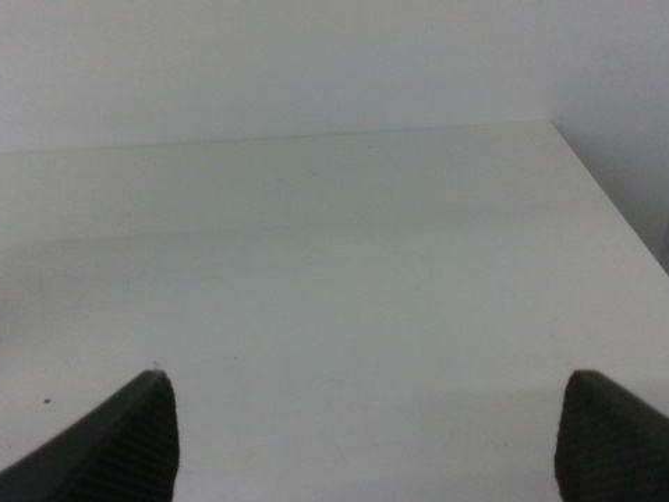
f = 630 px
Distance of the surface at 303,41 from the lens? About 58 cm.
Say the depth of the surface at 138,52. About 58 cm.
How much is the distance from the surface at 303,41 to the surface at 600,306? About 35 cm.
